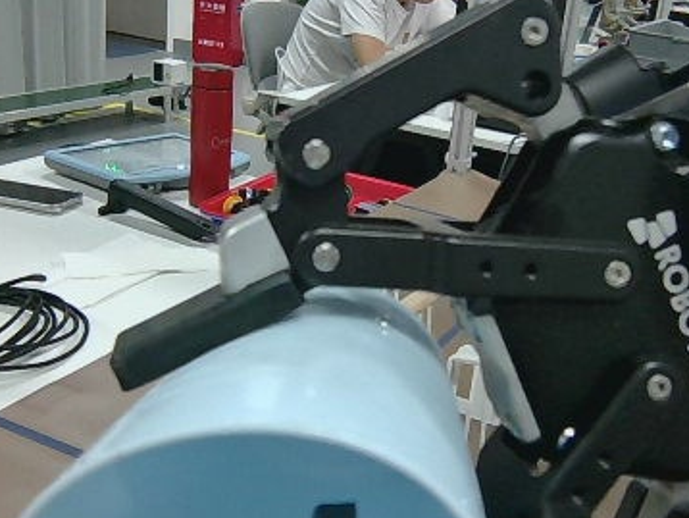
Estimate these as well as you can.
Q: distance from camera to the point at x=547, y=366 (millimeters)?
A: about 183 millimeters
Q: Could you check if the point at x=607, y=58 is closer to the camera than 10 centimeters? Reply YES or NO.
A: NO
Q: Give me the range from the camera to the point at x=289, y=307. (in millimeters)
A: about 172 millimeters
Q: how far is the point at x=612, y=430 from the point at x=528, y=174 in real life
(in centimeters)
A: about 5.5 centimeters
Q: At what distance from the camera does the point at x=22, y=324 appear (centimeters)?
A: about 101.0 centimeters
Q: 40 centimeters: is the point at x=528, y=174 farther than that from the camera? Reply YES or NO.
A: NO
